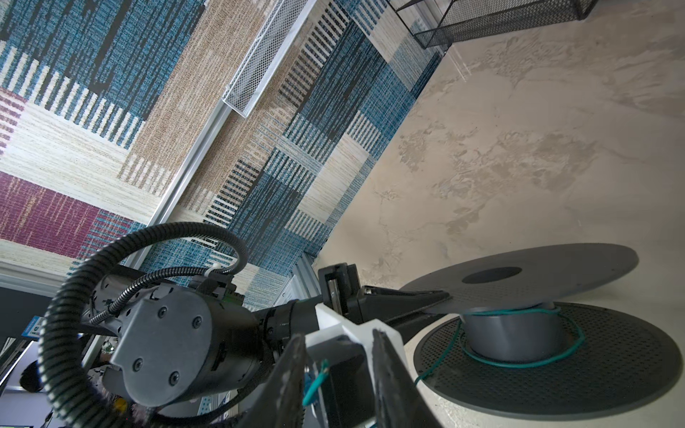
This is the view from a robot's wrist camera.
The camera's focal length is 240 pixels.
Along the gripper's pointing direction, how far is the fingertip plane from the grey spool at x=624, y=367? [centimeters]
Around 3.1 cm forward.
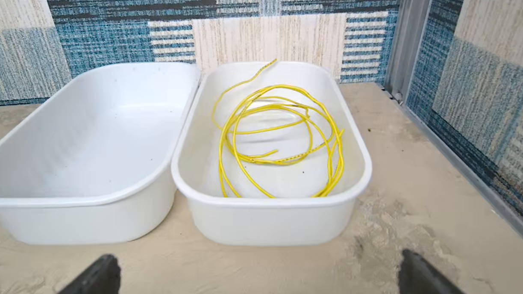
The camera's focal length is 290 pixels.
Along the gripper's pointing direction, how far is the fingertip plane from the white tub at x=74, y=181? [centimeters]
Around 18.5 cm forward.
